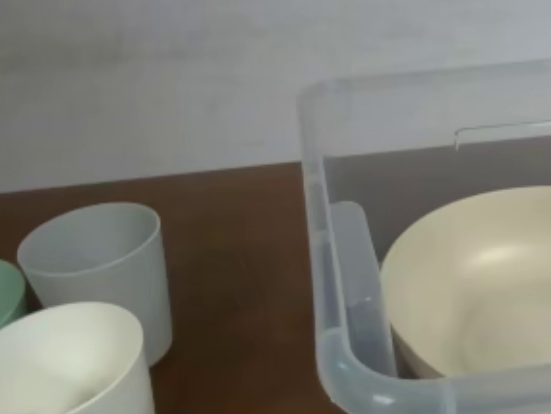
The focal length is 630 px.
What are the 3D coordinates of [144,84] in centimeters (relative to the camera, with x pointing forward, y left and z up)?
(59.6, 11.7, 11.2)

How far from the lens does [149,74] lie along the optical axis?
0.592 metres

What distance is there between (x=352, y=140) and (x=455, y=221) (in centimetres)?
8.0

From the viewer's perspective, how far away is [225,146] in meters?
0.623

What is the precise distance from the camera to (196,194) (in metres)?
0.595

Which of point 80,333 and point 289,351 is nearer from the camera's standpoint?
point 80,333

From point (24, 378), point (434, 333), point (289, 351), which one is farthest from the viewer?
point (289, 351)

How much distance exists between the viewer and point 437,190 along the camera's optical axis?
40.4 centimetres

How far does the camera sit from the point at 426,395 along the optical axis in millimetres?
147

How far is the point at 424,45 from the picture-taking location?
0.572 metres

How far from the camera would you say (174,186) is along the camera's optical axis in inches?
24.16

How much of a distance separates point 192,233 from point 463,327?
0.255 meters

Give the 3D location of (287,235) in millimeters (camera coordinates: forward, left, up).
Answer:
(503, -10, -22)

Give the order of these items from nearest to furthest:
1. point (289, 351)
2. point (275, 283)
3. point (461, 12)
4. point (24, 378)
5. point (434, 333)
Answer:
point (24, 378) < point (434, 333) < point (289, 351) < point (275, 283) < point (461, 12)

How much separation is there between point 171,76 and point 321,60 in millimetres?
138

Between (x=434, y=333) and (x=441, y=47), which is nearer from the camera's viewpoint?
(x=434, y=333)

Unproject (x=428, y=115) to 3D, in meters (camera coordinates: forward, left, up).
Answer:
(0.380, -0.094, 0.057)

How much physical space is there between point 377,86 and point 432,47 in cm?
23.2

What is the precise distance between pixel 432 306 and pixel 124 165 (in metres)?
0.384

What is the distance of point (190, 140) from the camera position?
2.035ft

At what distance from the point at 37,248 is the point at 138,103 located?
0.878ft

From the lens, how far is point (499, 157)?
1.294 feet

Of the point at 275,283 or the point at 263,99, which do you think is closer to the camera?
the point at 275,283
